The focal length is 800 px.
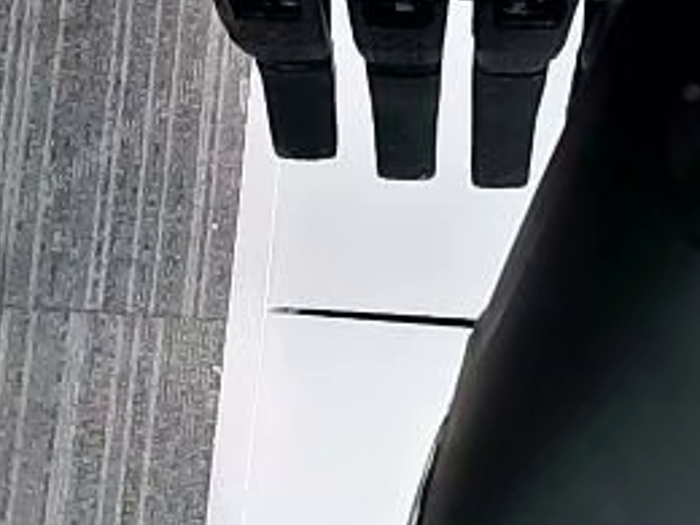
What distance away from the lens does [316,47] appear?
13.0cm

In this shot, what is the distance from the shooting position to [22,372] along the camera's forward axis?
1.913ft

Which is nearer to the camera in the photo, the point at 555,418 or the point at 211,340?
the point at 555,418

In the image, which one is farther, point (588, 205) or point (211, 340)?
point (211, 340)

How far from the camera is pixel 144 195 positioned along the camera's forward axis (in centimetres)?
61.4

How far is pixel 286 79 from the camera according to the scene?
0.14 meters

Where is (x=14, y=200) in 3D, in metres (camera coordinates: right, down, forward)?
(-0.226, -0.044, 0.582)

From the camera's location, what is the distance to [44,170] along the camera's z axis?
1.934 feet

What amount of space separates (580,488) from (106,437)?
58.6 centimetres

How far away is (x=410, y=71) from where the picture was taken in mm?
143

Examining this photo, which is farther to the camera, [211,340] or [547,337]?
[211,340]

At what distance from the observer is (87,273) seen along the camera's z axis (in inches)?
23.59

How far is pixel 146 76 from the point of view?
2.023ft

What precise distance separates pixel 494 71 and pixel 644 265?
0.10 meters

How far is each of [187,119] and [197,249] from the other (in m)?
0.10

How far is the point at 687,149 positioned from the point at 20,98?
0.60 meters

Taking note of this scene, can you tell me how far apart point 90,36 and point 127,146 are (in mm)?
83

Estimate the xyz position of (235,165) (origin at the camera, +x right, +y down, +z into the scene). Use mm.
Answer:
(-87, -77, 640)

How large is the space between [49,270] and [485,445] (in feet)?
1.87

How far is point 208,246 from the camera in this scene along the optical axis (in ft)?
2.07

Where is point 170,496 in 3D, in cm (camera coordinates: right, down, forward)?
(-12.8, 17.1, 62.0)
